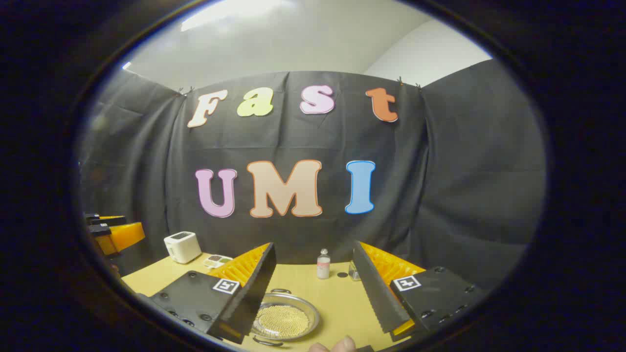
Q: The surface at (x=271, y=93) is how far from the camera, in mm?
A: 818 millimetres
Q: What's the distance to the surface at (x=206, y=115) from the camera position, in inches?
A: 28.4 inches
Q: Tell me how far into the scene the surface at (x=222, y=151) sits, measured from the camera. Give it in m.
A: 0.760 metres
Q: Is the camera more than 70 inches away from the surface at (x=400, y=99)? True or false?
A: false
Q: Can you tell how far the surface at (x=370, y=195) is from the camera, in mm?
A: 822 millimetres
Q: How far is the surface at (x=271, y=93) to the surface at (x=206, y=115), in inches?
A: 17.2 inches
